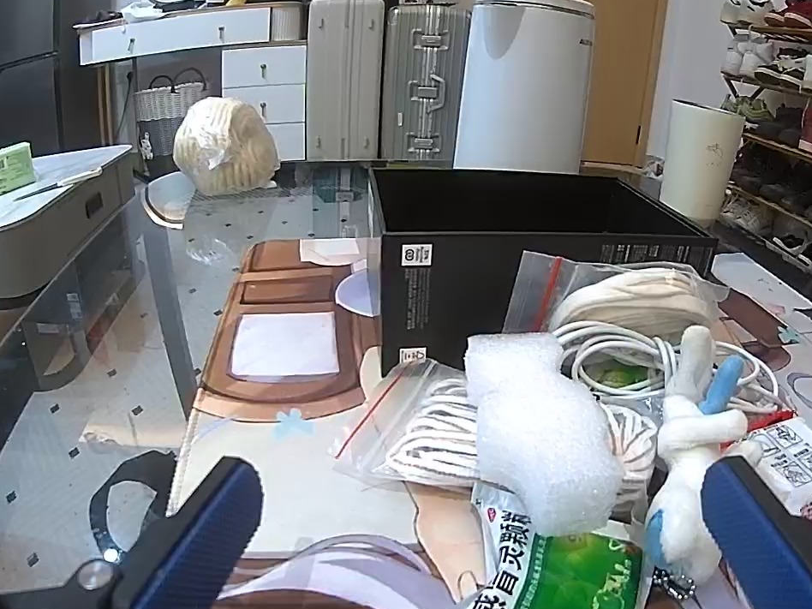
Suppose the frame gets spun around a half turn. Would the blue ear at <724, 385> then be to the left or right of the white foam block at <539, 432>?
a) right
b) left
b
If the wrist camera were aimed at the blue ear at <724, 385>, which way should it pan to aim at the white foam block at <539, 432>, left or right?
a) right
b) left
b
